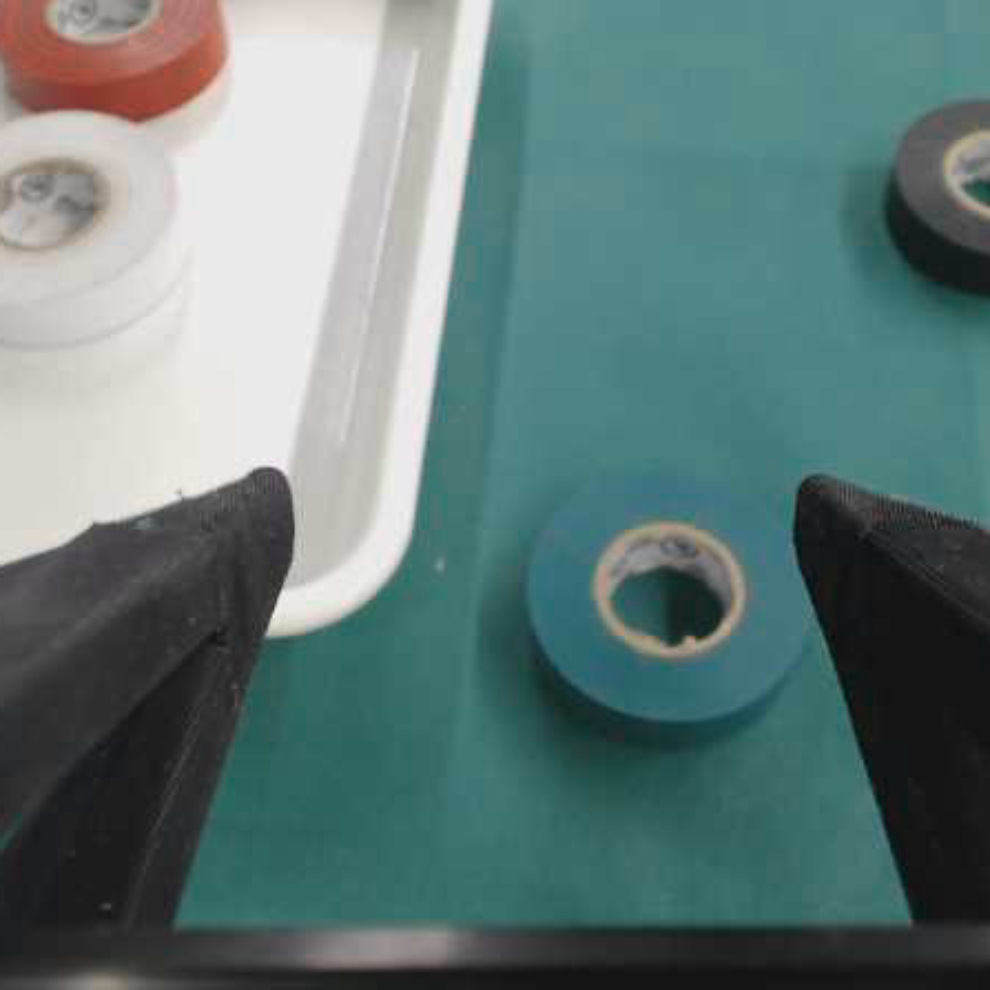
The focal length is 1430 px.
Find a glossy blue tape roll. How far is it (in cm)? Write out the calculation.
Location: (650, 689)
Endpoints: (644, 476), (696, 739)
Span in pixels = sqrt((696 - 644)^2 + (739 - 476)^2) = 268 px
Physical span ≈ 7.1 cm
Distance = focal length * physical span / span in pixels = 1430 * 7.1 / 268 = 37.9 cm
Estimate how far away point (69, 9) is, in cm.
47.4
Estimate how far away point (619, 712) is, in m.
0.343
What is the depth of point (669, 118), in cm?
48.0
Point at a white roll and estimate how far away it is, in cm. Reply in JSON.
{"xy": [49, 242], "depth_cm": 42.3}
